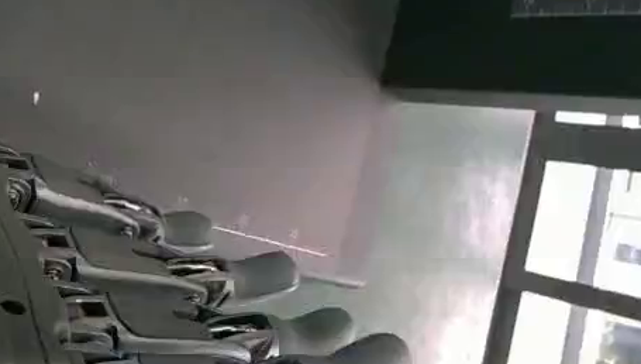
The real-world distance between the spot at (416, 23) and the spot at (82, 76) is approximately 9.4 inches.
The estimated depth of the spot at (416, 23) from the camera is 16.0 inches.
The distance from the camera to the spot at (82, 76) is 9.6 inches.
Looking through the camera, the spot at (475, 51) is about 14.8 inches away.
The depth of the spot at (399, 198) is 18.3 inches.
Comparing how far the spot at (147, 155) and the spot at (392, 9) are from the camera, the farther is the spot at (392, 9).
